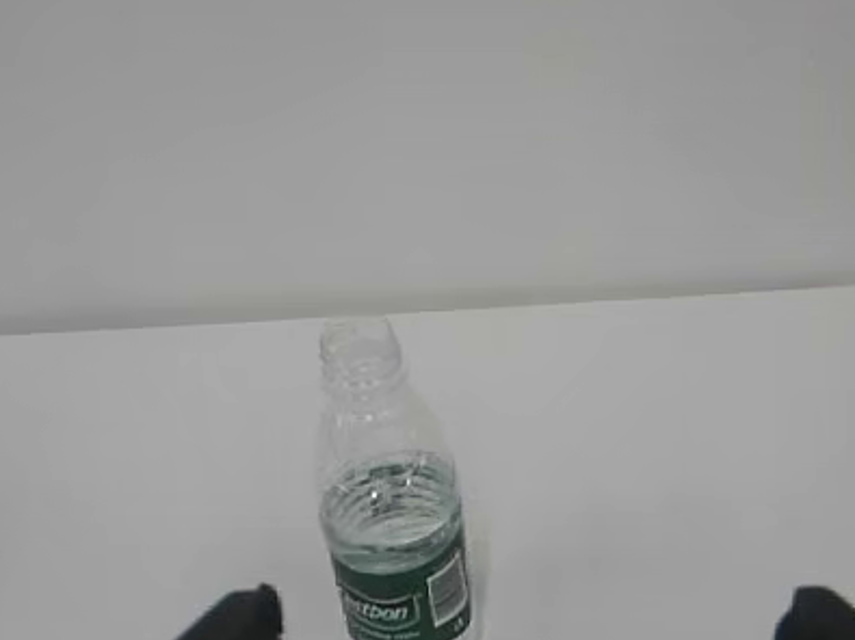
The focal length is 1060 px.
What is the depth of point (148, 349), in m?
0.707
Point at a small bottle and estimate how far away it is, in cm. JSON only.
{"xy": [386, 470], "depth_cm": 41.8}
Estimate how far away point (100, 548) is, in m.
0.564
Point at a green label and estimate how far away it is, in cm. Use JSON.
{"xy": [410, 610], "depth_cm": 44.2}
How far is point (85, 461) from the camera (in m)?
0.621
